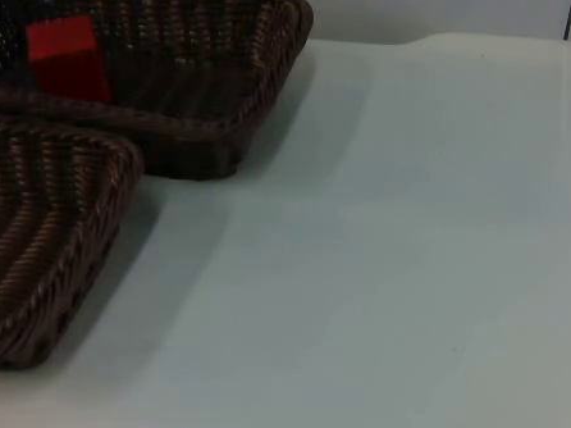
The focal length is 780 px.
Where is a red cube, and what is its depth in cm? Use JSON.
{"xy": [65, 58], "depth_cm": 58.4}
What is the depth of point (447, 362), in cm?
48.2
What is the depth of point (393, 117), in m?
0.643
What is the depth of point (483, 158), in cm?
60.8
